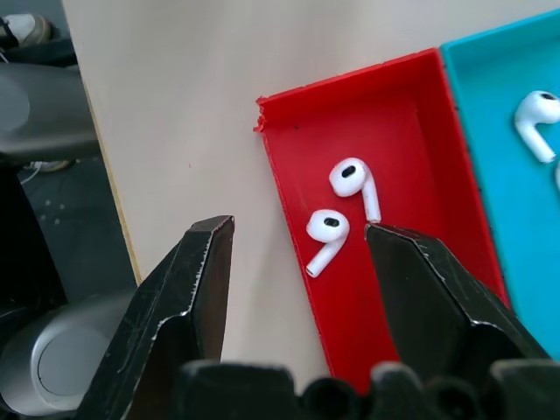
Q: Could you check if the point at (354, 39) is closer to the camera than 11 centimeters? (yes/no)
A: no
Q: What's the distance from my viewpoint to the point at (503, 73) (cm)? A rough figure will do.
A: 16
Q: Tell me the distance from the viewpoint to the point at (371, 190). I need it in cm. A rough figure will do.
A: 16
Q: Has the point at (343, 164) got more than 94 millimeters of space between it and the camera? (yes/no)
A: yes
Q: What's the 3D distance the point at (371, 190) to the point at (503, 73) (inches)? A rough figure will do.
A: 3
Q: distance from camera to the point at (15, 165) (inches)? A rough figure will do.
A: 13
